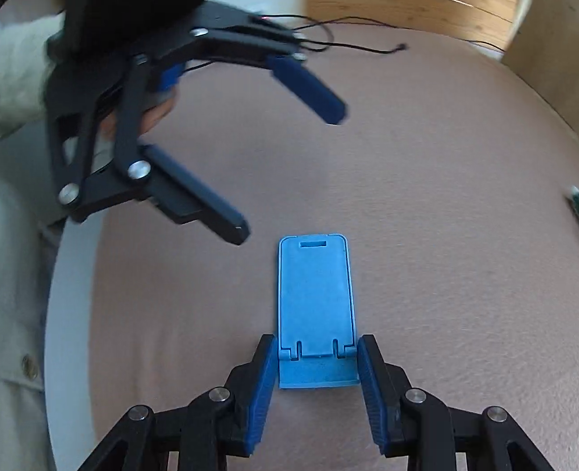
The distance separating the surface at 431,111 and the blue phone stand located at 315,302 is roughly 22.0 centimeters.
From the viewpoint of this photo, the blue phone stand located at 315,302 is 13.1 centimeters away.
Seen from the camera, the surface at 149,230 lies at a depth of 17.9 centimeters.
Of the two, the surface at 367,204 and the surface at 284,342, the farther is the surface at 367,204.
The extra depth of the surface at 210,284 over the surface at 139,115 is 5.1 centimeters.
